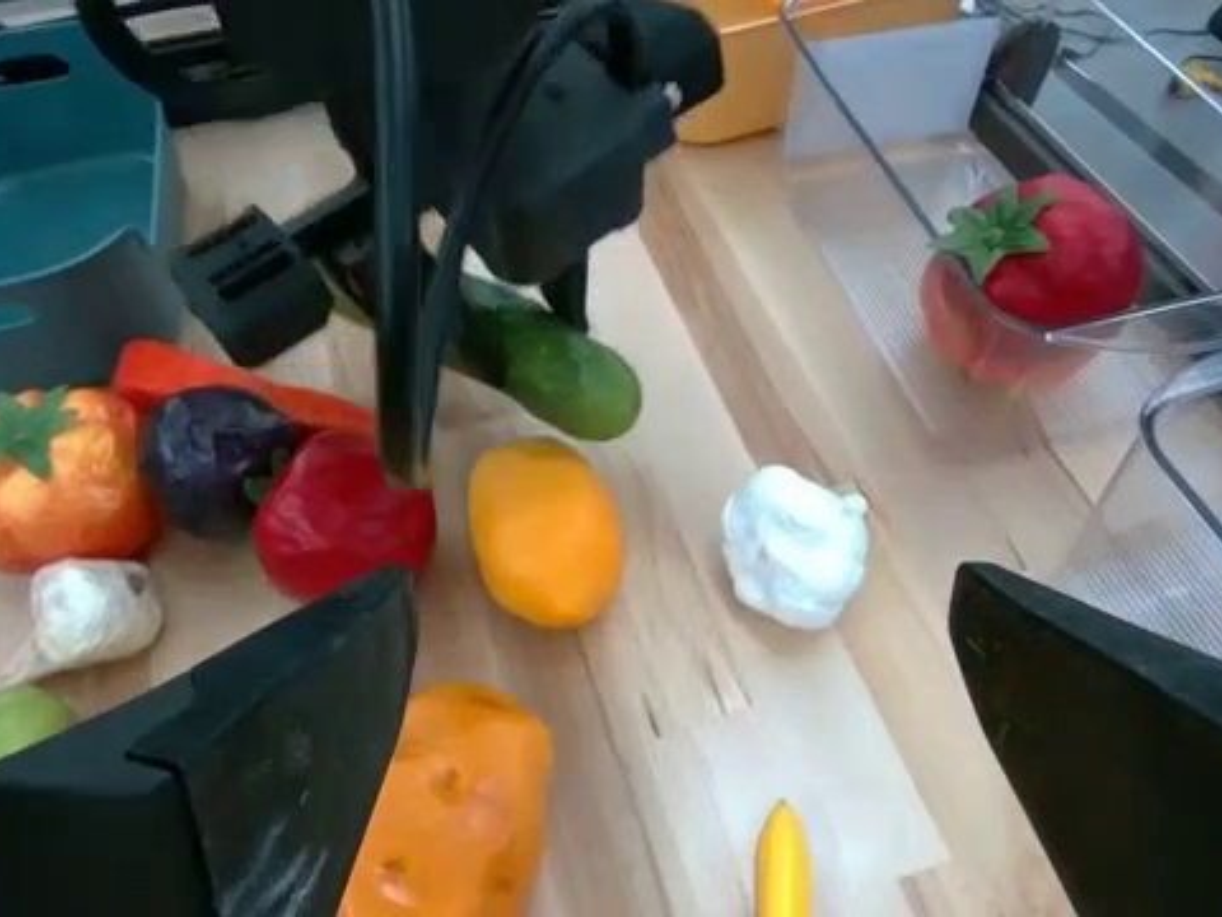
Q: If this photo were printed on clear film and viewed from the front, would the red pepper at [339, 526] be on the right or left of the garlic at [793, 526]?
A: left
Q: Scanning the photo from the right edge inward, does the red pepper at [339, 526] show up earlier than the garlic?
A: no
